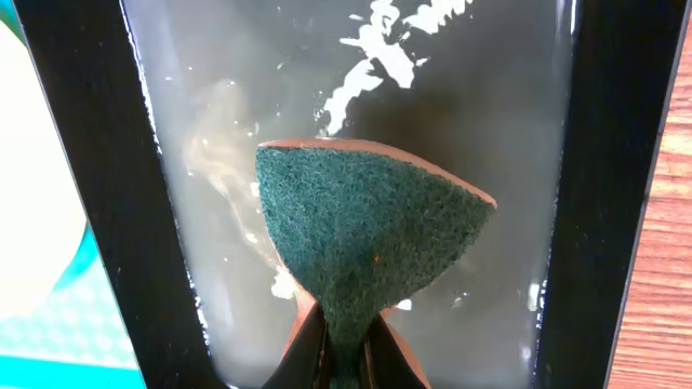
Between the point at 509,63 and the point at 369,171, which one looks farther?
the point at 509,63

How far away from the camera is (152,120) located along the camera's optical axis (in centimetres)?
15.7

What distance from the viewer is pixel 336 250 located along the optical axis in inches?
3.05

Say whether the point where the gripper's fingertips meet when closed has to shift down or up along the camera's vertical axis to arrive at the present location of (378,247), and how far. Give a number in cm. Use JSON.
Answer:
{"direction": "up", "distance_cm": 2.3}

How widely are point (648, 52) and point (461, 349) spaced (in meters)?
0.140

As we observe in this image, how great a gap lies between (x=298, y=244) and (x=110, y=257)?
4.19 inches

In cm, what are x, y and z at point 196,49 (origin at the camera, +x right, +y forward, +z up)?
(-6.0, 14.4, 5.9)

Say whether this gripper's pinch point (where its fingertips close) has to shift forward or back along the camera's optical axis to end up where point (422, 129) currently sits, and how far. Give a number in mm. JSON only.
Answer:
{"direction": "forward", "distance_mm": 44}

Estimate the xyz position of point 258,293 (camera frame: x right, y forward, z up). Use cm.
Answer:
(-4.3, 18.1, -5.2)

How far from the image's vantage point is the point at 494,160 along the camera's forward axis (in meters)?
0.137

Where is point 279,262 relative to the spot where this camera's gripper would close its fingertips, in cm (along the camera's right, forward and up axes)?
(-3.1, 7.7, 0.1)

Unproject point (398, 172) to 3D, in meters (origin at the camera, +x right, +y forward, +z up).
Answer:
(0.012, 0.075, 0.004)

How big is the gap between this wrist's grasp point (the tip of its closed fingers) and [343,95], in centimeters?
8.6

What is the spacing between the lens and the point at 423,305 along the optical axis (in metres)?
0.166

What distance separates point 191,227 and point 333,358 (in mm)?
122

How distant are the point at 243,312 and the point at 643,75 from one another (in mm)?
189

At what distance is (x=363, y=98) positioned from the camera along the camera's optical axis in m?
0.138

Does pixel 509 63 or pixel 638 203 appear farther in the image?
pixel 509 63

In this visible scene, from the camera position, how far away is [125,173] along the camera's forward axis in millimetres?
147

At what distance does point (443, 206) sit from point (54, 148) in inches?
7.43

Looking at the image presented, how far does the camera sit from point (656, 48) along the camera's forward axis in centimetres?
8.9

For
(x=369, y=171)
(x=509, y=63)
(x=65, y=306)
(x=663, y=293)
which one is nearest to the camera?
(x=369, y=171)

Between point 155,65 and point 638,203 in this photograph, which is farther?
point 155,65

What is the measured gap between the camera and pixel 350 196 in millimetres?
75

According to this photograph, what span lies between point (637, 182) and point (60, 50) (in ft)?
0.620

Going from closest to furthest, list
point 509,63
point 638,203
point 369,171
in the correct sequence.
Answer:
point 369,171, point 638,203, point 509,63

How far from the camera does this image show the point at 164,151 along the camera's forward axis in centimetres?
16.2
